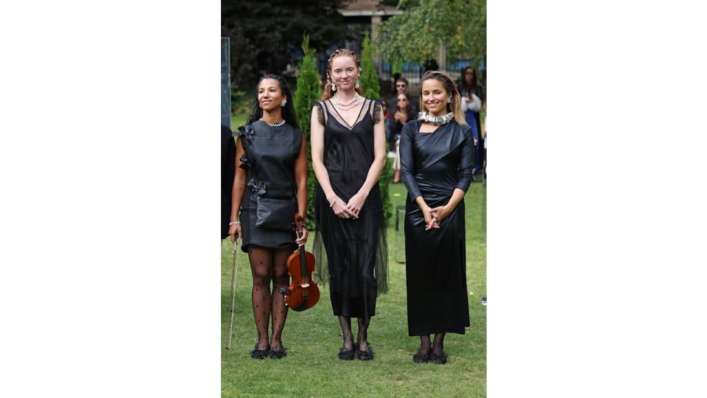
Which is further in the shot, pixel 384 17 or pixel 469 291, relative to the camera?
pixel 384 17

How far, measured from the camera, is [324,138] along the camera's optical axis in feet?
23.8

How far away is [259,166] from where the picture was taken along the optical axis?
717 cm

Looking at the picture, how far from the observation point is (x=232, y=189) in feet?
25.1

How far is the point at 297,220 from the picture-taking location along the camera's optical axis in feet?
23.5

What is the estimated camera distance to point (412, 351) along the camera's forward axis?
25.2 feet

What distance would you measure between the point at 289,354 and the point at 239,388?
840 mm

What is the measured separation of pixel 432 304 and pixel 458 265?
0.32 meters

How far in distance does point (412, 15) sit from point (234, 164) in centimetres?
1675

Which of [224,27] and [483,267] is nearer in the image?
[483,267]

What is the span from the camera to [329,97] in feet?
24.1

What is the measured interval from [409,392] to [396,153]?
36.5 feet

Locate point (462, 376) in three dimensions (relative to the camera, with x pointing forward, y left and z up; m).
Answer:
(7.05, -0.71, -1.16)

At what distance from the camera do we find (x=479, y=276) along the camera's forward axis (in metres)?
10.6

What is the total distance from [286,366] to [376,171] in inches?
56.5

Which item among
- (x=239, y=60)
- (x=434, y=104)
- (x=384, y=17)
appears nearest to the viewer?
(x=434, y=104)

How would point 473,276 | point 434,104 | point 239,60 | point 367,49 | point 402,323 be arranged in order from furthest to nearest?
point 239,60 → point 367,49 → point 473,276 → point 402,323 → point 434,104

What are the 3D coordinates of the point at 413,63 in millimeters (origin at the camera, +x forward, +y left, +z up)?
(29094, -1615, 3637)

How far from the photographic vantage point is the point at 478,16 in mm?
21359

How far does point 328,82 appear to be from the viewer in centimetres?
738

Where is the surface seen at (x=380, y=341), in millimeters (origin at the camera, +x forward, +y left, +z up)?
(7977, -198, -1051)

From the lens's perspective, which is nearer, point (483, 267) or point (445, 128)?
point (445, 128)

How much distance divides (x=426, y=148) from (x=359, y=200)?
0.56 meters
